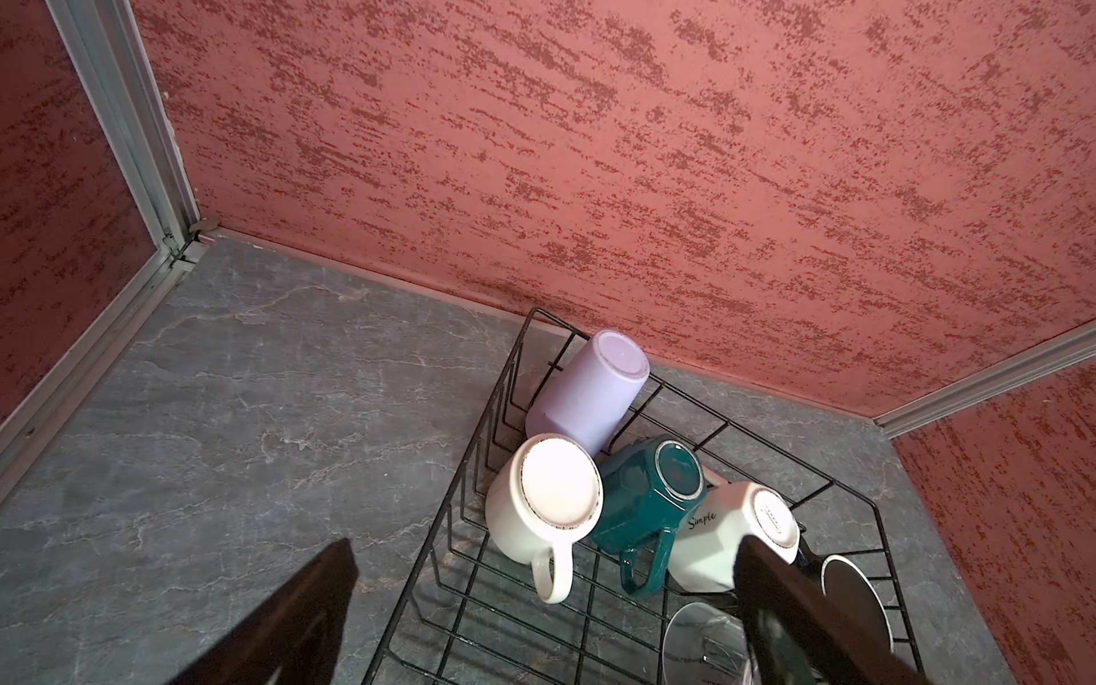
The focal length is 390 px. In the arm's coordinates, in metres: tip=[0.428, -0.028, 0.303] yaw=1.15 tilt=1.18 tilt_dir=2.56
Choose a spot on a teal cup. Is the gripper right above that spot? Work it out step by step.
Teal cup: at (652, 476)
Going straight down, the gripper lands at: (402, 643)
Error right in the picture ≈ 0.159 m
Error up in the picture ≈ 0.097 m
Picture right, in the arm's axes = (cos(yaw), sin(yaw)) = (cos(1.15), sin(1.15)) = (0.408, 0.913)
Picture up, in the arm's axes = (-sin(yaw), cos(yaw)) = (-0.913, 0.408)
Move = error right · picture right + error up · picture up = 0.159 · (0.408, 0.913) + 0.097 · (-0.913, 0.408) = (-0.024, 0.185) m
New position = tip + move = (0.428, -0.028) + (-0.024, 0.185) = (0.404, 0.157) m
Distance to move = √((-0.024)² + 0.185²) = 0.187 m
Lined up (within 0.02 m)? 0.187 ≥ 0.02, so no
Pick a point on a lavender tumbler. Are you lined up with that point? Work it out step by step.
Lavender tumbler: at (584, 401)
Going straight down, the gripper lands at: (402, 643)
Error right in the picture ≈ 0.109 m
Error up in the picture ≈ 0.158 m
Picture right, in the arm's axes = (cos(yaw), sin(yaw)) = (cos(1.15), sin(1.15)) = (0.408, 0.913)
Picture up, in the arm's axes = (-sin(yaw), cos(yaw)) = (-0.913, 0.408)
Move = error right · picture right + error up · picture up = 0.109 · (0.408, 0.913) + 0.158 · (-0.913, 0.408) = (-0.100, 0.164) m
New position = tip + move = (0.428, -0.028) + (-0.100, 0.164) = (0.328, 0.136) m
Distance to move = √((-0.100)² + 0.164²) = 0.192 m
Lined up (within 0.02 m)? 0.192 ≥ 0.02, so no
